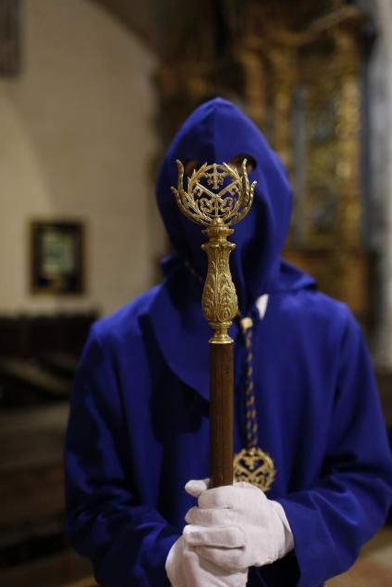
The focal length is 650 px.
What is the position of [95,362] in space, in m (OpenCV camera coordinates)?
(-0.21, 0.14, 1.36)

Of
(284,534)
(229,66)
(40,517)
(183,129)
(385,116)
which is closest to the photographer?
(284,534)

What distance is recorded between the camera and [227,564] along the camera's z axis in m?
0.98

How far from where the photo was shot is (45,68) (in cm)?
904

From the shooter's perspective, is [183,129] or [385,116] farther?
[385,116]

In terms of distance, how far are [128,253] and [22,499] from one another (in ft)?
23.3

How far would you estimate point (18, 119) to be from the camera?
8.86 meters

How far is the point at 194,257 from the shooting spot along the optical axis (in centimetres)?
128

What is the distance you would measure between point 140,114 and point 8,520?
7871 millimetres

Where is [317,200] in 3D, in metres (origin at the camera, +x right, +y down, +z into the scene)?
(1.31, -1.01, 7.08)

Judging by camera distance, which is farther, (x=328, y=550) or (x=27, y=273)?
(x=27, y=273)

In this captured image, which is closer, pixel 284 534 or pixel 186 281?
pixel 284 534

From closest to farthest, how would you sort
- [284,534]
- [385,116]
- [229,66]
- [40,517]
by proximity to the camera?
1. [284,534]
2. [40,517]
3. [385,116]
4. [229,66]

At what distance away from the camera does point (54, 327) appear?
29.0 ft

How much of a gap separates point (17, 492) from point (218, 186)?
222 cm

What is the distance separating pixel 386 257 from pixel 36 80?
5.41m

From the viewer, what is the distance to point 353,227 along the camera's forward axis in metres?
6.50

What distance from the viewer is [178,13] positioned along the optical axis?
962cm

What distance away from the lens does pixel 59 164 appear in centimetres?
922

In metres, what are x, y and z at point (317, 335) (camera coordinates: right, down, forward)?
(0.26, 0.09, 1.39)

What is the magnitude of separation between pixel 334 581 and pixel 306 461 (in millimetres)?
1467

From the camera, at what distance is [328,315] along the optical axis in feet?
4.64

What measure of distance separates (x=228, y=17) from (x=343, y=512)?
800 cm
